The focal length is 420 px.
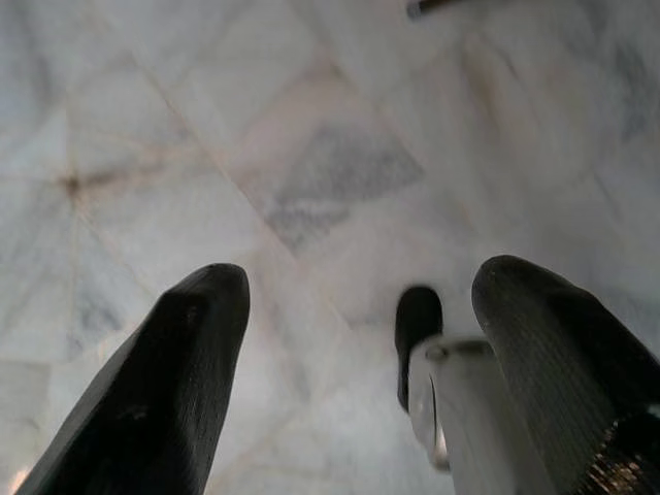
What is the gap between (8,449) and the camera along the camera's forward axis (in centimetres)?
71.0

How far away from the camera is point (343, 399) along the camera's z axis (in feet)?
2.136

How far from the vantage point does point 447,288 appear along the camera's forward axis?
646mm

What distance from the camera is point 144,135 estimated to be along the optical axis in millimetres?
703

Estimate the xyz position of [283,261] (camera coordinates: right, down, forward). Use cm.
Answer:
(-8.2, 2.4, 67.1)

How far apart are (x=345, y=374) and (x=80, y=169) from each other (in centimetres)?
56.5

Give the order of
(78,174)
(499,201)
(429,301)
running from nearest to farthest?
(429,301) < (499,201) < (78,174)

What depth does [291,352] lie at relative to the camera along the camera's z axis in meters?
0.662

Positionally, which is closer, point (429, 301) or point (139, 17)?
point (429, 301)

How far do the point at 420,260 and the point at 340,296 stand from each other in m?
0.136

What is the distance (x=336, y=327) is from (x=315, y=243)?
0.446 ft

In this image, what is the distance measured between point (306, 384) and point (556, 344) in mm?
627

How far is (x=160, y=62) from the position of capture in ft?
2.347

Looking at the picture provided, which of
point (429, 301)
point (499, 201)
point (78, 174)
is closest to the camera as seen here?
point (429, 301)

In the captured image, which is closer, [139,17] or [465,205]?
[465,205]

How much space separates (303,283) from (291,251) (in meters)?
0.055

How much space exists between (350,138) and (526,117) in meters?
0.273

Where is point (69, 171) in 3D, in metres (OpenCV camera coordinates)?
(-0.456, -0.129, 0.716)

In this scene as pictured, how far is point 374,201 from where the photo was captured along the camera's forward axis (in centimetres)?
66.0

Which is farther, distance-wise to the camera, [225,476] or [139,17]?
[139,17]

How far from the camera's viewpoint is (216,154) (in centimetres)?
68.7

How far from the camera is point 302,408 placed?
0.656 meters

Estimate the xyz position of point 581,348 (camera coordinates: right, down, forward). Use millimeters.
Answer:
(38, 16, 64)
